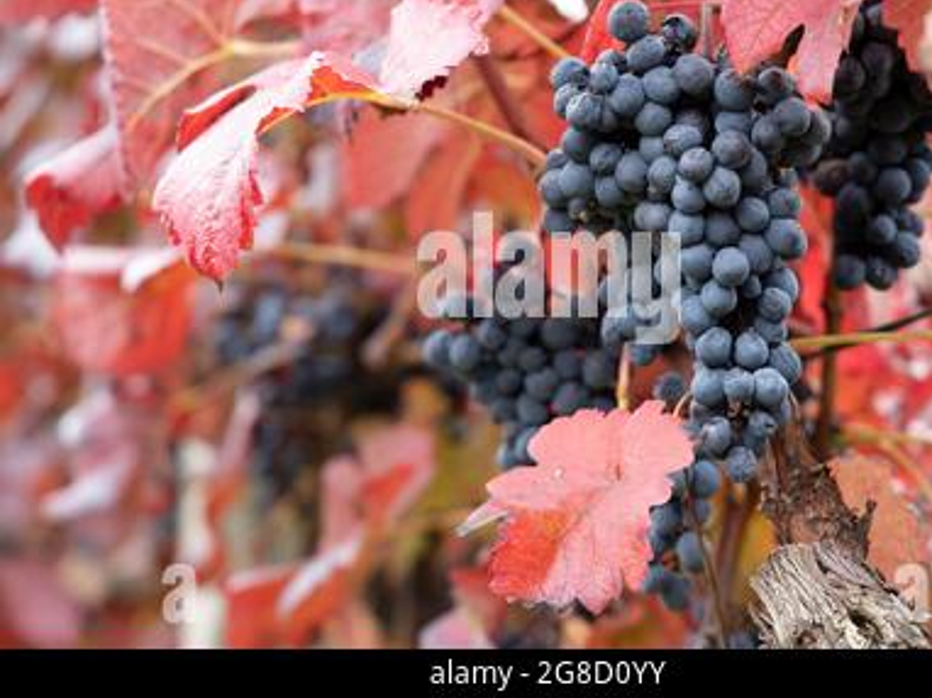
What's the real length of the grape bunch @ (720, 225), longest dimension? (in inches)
Approx. 7.5 inches
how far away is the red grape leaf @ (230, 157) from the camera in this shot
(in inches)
Approx. 27.9 inches
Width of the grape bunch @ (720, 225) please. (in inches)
Approx. 3.1 inches
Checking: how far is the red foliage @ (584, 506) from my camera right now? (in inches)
Approx. 27.8 inches
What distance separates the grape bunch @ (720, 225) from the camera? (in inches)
Approx. 27.9 inches
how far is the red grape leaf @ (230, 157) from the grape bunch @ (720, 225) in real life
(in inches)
Approx. 6.1 inches
